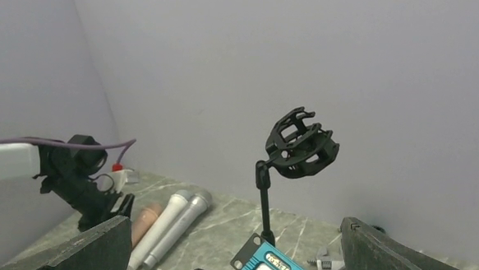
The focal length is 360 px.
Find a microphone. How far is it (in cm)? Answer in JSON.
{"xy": [201, 202], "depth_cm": 83.1}
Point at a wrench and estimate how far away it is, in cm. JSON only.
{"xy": [329, 267], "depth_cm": 67.2}
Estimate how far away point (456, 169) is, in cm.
59.0
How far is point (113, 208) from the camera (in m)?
0.723
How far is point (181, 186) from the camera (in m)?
0.955
